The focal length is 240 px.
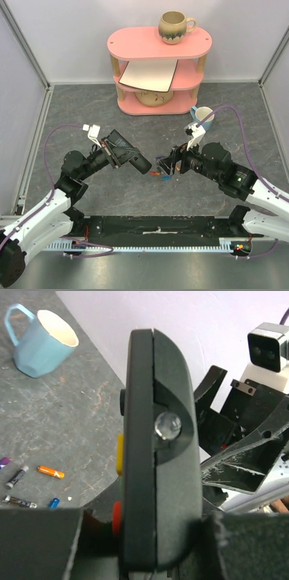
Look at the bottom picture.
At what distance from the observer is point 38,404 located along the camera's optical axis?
0.46 meters

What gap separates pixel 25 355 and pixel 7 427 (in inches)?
5.76

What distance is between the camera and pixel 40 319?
0.41m

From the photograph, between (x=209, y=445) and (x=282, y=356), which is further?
(x=209, y=445)

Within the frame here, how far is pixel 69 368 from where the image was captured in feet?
1.97

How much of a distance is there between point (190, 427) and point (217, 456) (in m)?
0.17

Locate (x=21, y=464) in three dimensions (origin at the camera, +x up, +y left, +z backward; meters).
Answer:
(-0.045, 0.186, -0.366)

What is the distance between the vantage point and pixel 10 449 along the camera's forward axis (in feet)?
1.20

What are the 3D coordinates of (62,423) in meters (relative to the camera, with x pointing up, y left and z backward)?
(0.025, 0.163, -0.481)

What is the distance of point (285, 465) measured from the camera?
525 millimetres

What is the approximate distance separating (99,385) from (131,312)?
280mm

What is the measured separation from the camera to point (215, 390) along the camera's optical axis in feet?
0.93

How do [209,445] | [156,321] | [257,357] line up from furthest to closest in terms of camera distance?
[156,321] > [209,445] > [257,357]

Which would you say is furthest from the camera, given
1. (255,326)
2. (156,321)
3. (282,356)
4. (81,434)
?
(156,321)

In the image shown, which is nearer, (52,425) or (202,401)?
(202,401)

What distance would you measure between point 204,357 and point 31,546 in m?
0.77

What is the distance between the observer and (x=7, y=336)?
494 mm

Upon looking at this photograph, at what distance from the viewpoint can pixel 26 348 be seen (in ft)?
1.41

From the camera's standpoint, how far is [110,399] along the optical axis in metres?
0.68

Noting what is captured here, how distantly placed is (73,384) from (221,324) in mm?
465

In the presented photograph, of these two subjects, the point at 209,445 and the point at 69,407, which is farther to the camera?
the point at 69,407

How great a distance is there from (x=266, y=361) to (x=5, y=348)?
468 millimetres

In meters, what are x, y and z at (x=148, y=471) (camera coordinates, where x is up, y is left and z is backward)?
(-0.008, -0.001, -0.049)
